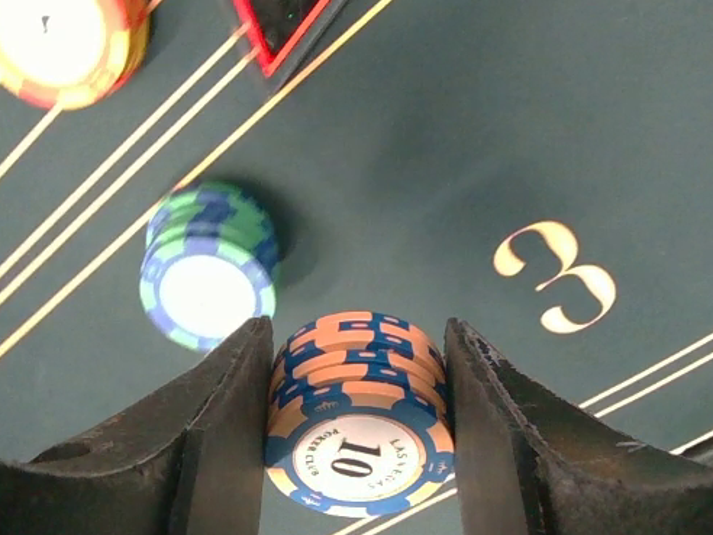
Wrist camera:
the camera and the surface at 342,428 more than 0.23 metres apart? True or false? false
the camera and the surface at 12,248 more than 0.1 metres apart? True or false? true
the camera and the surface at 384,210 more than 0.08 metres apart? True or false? true
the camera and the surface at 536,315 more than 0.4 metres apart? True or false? false
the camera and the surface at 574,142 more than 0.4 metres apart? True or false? false
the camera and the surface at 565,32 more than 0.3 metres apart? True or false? false
